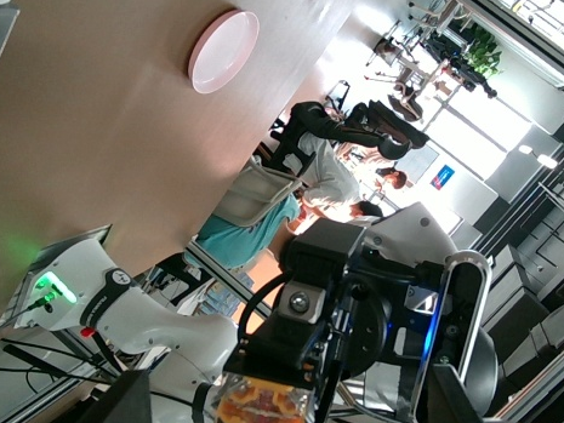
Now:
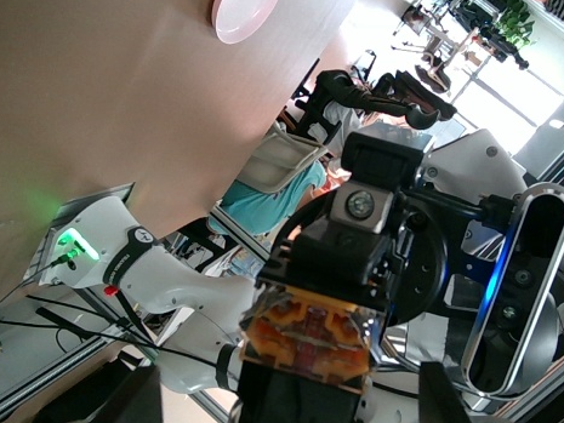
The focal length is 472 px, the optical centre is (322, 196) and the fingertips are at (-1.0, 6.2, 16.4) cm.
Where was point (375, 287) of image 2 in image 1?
[308, 370]
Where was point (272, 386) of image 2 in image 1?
out of view
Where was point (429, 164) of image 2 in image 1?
[374, 233]
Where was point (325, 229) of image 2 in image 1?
[273, 325]
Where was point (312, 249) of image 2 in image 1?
[261, 346]
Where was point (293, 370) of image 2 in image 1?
out of view
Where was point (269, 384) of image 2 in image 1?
out of view
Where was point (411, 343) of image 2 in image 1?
[369, 387]
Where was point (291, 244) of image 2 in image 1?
[248, 338]
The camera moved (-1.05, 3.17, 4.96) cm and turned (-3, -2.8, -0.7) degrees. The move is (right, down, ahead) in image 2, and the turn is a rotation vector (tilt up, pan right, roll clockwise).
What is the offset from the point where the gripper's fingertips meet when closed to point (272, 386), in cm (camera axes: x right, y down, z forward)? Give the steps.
Match in image 1: out of view, so can't triangulate
Depth by eye ~ 15.2 cm
Right of the camera = (x - centre x) * depth / focal length = (272 - 322) * 15.2 / 472 = -1.6 cm
Down from the camera = (y - centre y) * depth / focal length = (386 - 196) * 15.2 / 472 = 6.1 cm
From the fingertips = (right, down, depth) - fingertips = (-1.6, 6.1, 15.2) - (-1.0, 6.2, 16.4) = (-0.6, -0.1, -1.2) cm
Would the fingertips close on that exact spot? yes
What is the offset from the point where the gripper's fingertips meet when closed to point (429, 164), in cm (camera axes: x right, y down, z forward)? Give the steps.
Match in image 1: (374, 233)
Lens distortion: small
Corrected for the turn = (374, 233) rotated by (3, 2.8, 0.7) degrees = (397, 209)
Shift in y = 209 - 164 = 45 px
Pixels from centre = 209 - 196 = 13 px
Depth = (focal length * move down - pixels from centre * move ahead) / shift = (472 * 3.17 - 13 * 4.96) / 45 = (1496.24 - 64.48) / 45 = 1431.76 / 45 = 31.8 cm
Right of the camera = (x - centre x) * depth / focal length = (429 - 322) * 31.8 / 472 = 7.2 cm
Down from the camera = (y - centre y) * depth / focal length = (164 - 196) * 31.8 / 472 = -2.2 cm
From the fingertips = (right, down, depth) - fingertips = (7.2, -2.2, 31.8) - (-1.0, 6.2, 16.4) = (8.2, -8.4, 15.4) cm
Would the fingertips close on that exact spot? no
